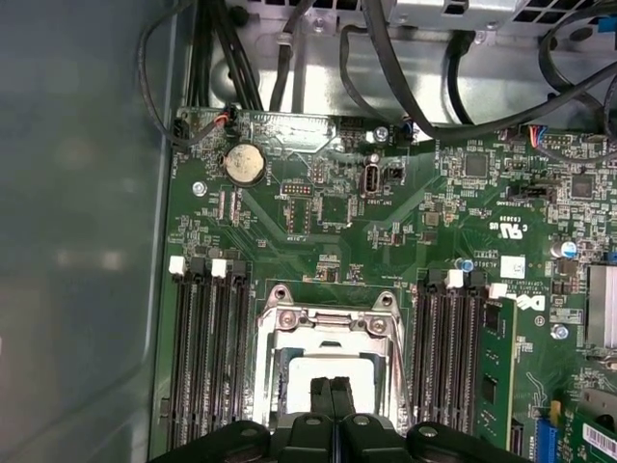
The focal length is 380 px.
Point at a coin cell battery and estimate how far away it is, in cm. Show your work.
Pixel: (243, 164)
Endpoints: (235, 144), (255, 184)
Span in the image = √((255 − 235)² + (184 − 144)²) = 45 px
Actual span ≈ 2.3 cm
Depth = focal length × actual span / span in the image = 380 × 2.3 / 45 = 19.4 cm
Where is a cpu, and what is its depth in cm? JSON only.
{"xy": [294, 379], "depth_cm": 19.0}
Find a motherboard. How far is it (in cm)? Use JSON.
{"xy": [386, 222], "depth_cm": 20.3}
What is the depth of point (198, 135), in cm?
18.7
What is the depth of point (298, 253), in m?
0.20
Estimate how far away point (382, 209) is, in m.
0.20
